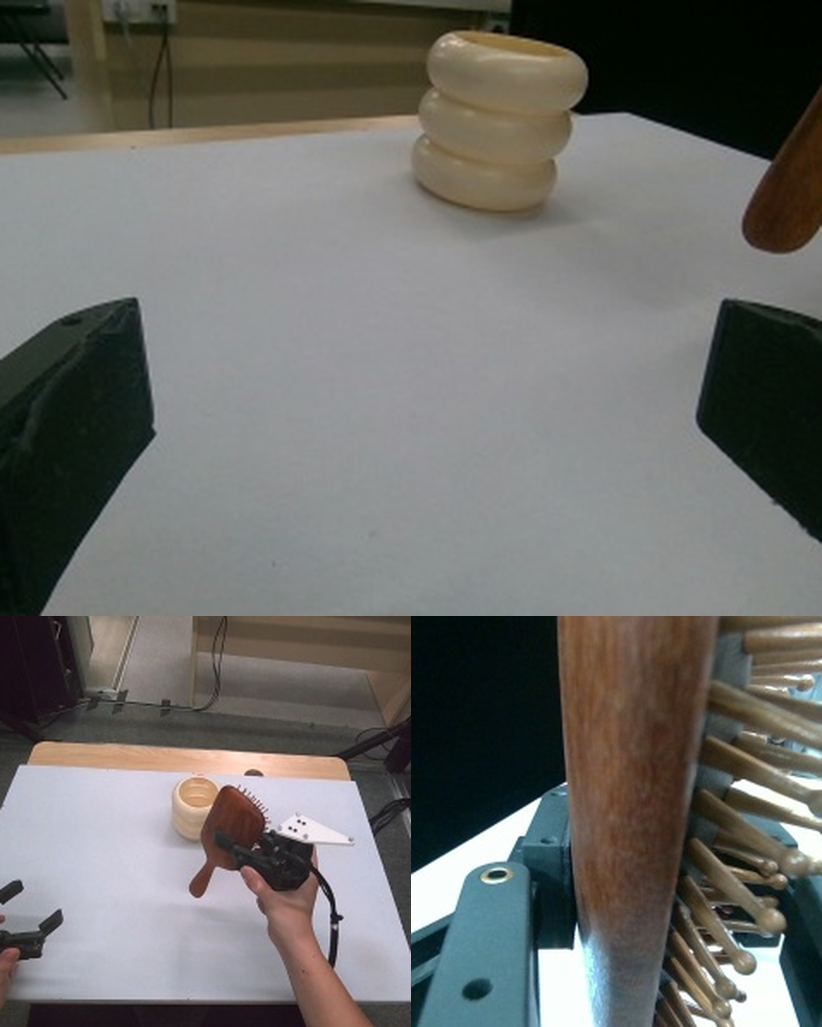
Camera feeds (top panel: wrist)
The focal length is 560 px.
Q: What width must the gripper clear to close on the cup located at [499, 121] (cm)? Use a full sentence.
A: To grasp the cup located at [499, 121], the gripper must open about 9.8 centimeters.
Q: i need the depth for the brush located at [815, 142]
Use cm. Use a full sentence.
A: In this image, the depth of the brush located at [815, 142] is roughly 23.4 centimeters.
